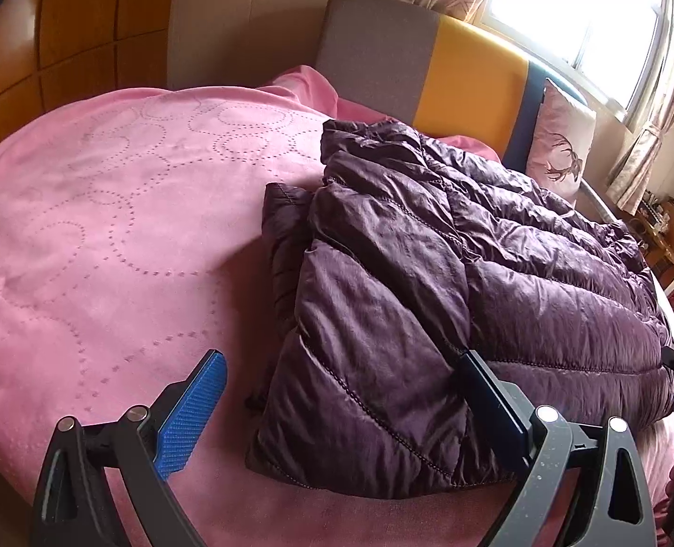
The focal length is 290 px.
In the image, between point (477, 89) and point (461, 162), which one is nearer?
point (461, 162)

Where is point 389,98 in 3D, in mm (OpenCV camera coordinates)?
(176, -594, 861)

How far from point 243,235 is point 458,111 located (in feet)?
3.19

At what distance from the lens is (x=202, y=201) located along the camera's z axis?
0.24 metres

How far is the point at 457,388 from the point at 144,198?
0.932 ft

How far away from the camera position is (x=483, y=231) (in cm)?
14.4

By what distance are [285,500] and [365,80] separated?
1.06 metres

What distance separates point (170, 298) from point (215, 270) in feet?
0.12

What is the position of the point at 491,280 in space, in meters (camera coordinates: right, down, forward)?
(0.070, 0.003, 0.120)

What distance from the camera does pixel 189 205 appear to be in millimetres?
231

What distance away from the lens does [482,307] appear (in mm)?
115

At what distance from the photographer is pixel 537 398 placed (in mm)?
98

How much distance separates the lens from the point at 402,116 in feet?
2.92

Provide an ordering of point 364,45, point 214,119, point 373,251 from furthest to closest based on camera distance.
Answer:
point 364,45
point 214,119
point 373,251

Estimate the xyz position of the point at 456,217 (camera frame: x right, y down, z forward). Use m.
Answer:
(0.065, -0.031, 0.151)

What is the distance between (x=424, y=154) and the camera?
217mm

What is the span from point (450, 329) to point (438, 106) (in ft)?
3.30

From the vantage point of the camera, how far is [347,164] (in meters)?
0.18

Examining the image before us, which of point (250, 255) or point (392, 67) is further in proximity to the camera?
point (392, 67)

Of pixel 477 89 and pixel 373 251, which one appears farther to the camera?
pixel 477 89

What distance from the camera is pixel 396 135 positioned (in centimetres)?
23.0

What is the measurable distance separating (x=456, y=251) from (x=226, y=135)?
328 millimetres

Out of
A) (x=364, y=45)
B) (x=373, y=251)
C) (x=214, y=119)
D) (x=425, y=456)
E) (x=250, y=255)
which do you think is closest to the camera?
(x=425, y=456)
